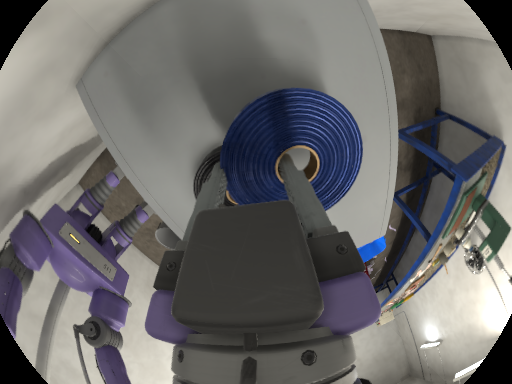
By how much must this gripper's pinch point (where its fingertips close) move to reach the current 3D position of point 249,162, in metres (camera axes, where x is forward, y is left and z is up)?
(-0.020, 0.002, -0.001)

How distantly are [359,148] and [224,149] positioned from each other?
127 millimetres

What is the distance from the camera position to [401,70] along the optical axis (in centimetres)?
62.4

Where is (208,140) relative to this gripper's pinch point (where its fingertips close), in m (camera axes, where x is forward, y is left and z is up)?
(0.051, 0.061, 0.043)

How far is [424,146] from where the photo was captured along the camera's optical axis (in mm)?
554

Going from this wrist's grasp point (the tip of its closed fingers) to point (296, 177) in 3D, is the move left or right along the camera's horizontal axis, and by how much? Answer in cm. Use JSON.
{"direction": "right", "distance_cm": 3.2}

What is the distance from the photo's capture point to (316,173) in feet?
0.51

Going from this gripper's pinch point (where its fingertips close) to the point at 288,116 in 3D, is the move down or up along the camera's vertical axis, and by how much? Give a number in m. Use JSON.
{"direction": "up", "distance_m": 0.033}

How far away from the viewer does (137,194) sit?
110.1 centimetres

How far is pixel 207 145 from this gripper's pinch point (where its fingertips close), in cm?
9.2

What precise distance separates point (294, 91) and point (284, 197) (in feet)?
0.33

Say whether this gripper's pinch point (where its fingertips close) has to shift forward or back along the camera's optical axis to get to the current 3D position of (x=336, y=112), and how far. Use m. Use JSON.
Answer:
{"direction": "back", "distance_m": 0.045}

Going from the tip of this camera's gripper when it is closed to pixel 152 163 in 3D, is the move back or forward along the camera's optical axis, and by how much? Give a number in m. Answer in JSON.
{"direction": "forward", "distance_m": 0.064}

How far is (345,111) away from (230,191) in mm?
130

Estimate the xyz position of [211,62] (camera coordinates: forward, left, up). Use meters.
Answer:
(0.159, 0.053, 0.155)

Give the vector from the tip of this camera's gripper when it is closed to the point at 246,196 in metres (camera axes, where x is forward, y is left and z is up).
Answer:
(0.001, 0.006, -0.031)

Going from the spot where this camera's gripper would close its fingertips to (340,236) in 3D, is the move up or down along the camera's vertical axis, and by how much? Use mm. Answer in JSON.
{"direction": "down", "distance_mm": 44}

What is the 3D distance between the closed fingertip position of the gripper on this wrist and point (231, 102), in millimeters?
92

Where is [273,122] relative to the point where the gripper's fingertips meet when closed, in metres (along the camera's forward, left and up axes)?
(-0.039, -0.017, 0.028)

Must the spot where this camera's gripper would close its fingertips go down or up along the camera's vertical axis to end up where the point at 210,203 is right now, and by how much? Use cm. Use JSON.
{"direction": "down", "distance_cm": 3.4}
